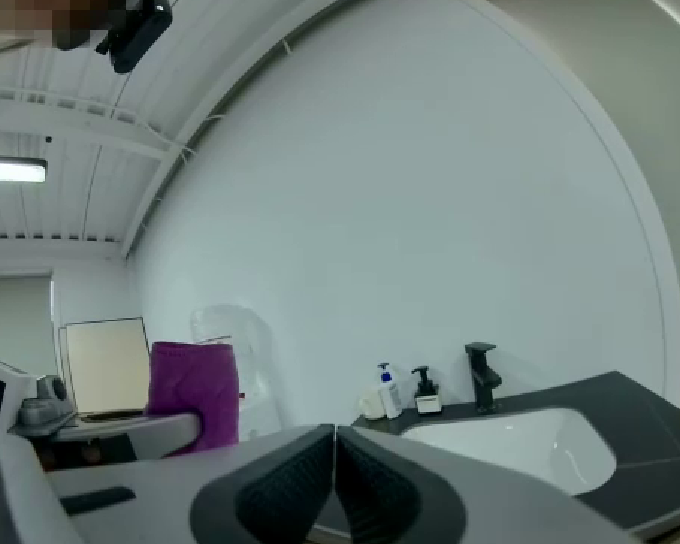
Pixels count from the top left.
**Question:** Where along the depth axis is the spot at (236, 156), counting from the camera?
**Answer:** 1.232 m.

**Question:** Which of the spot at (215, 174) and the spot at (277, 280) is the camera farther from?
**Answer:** The spot at (215, 174).

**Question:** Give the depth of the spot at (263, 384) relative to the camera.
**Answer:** 0.983 m.

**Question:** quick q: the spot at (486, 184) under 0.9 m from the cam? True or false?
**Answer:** True.

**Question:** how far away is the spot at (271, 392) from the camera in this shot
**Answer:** 0.956 m.

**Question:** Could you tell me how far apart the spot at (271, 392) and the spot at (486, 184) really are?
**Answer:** 1.195 m.

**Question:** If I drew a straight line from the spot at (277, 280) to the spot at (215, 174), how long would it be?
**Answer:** 0.927 m.

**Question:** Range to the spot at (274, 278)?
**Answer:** 0.988 m.

